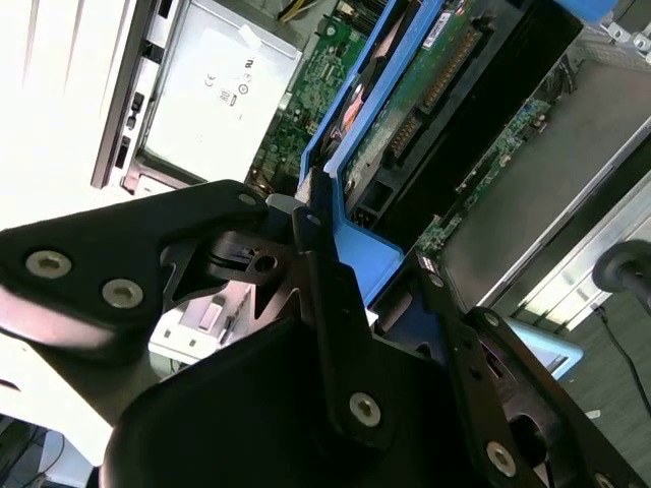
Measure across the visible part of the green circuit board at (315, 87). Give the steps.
Real span ≈ 17.4 cm
Endpoints: (268, 180), (347, 26)
Span in the image = √((347 − 268)² + (180 − 26)²) = 173 px
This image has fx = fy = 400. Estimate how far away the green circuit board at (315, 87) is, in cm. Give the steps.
Depth = focal length × real span / span in the image = 400 × 17.4 / 173 = 40.2 cm
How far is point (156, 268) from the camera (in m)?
0.075
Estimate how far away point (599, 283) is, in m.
0.547
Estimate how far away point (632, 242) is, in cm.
51.8
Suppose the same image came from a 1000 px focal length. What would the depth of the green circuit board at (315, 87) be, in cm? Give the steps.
Depth = focal length × real span / span in the image = 1000 × 17.4 / 173 = 100.6 cm
